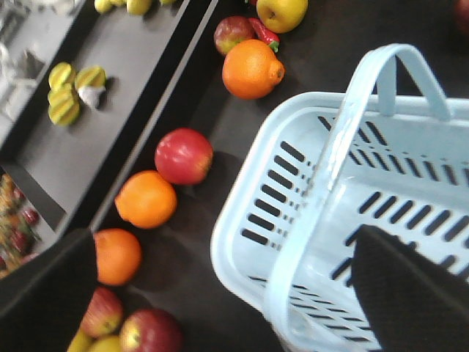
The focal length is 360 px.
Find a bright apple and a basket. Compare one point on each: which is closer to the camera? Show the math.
Bright apple: pixel (150, 330), depth: about 46.8 cm
Basket: pixel (335, 163), depth: about 17.9 cm
Depths: 17.9 < 46.8
Closer: basket
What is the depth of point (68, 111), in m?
1.040
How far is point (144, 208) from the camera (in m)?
0.572
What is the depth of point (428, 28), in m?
0.444
